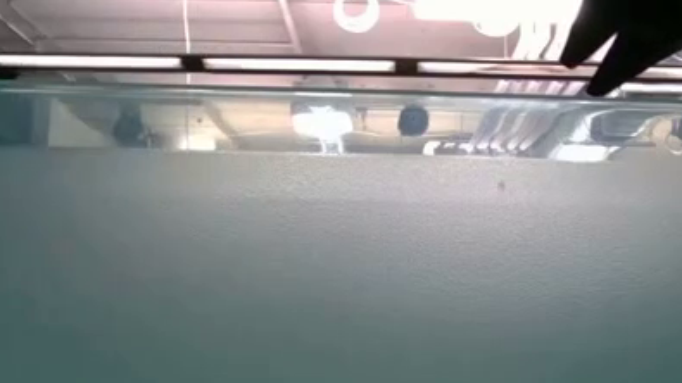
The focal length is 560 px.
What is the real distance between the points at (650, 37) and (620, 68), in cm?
2.7
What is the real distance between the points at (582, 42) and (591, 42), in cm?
0.6
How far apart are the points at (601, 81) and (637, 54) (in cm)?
2.8
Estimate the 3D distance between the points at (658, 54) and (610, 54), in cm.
3.1
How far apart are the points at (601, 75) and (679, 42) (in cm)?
5.3
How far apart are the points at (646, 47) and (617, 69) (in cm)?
2.3
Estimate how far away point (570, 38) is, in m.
0.356
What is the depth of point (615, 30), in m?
0.342
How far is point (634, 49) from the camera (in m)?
0.393
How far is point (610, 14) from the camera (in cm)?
33.6
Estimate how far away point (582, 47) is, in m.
0.351
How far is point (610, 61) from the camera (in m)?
0.400
